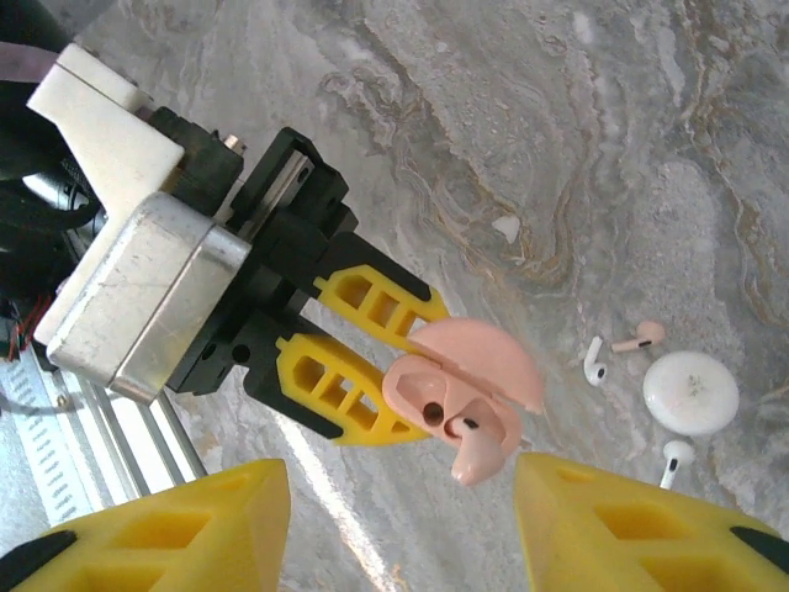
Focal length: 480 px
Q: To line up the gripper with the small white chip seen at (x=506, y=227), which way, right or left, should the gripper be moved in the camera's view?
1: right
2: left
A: 1
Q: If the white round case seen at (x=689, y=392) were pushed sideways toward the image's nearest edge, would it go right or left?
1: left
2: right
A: 2
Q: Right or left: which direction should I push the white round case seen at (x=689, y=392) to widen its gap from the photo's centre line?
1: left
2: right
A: 2
